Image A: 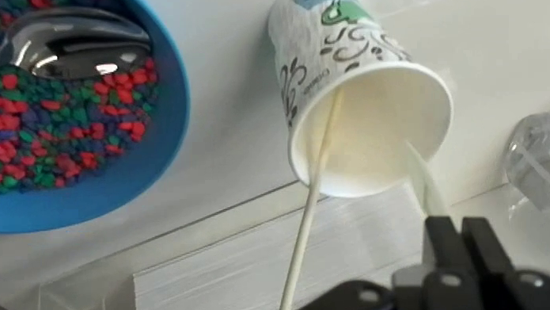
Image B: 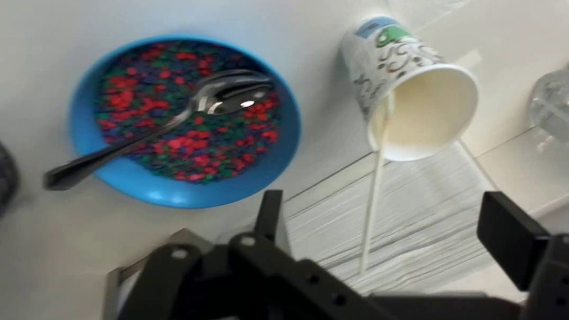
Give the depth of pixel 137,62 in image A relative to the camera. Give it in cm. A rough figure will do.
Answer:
Roughly 32 cm.
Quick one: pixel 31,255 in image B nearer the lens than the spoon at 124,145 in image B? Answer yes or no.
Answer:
No.
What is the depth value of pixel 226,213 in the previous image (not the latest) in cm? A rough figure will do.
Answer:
Roughly 47 cm from the viewpoint.
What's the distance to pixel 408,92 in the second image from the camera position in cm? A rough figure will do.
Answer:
Estimated at 32 cm.
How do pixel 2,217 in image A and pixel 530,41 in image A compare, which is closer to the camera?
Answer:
Should be pixel 2,217 in image A.
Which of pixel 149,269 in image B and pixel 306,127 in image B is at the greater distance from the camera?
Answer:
Probably pixel 306,127 in image B.
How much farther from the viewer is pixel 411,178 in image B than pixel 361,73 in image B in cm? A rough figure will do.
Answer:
Something like 14 cm.
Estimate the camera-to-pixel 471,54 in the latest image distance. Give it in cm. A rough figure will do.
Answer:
Roughly 39 cm.
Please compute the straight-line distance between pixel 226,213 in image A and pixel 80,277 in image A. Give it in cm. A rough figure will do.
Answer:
Approximately 13 cm.
